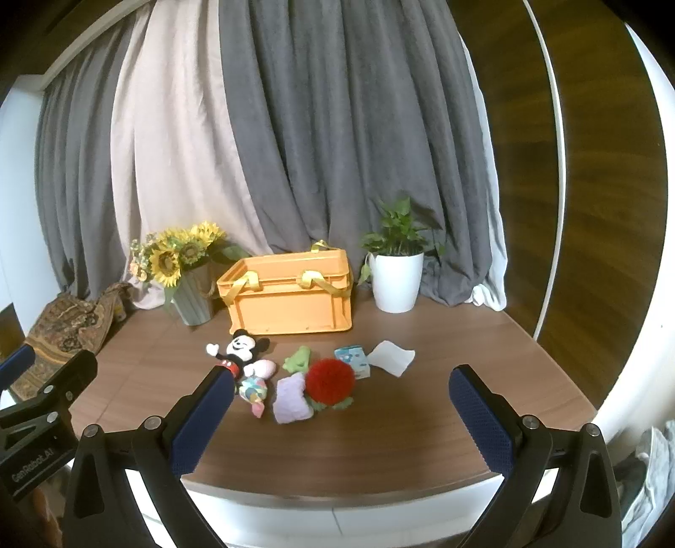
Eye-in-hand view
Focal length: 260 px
> Is point (399, 438) more distant from the camera than 20 centimetres?
yes
> If you measured from the camera, would the orange crate seen at (291, 302) or the mouse plush seen at (241, 350) be closer?
mouse plush
> Is the camera closer to point (128, 225) than to the green soft toy seen at (298, 358)?
no
> Check whether the white potted plant seen at (397, 274) lies at a greater depth than the small pastel doll seen at (255, 386).
yes
> What's the distance from my viewpoint to point (526, 321) (centimetres)?
50.8
> which one closer to camera, the red pompom flower seen at (330, 380) or the white cloth seen at (391, 357)?
red pompom flower
> In this picture, how far from the camera is point (189, 133) (centimetres)?
54.9
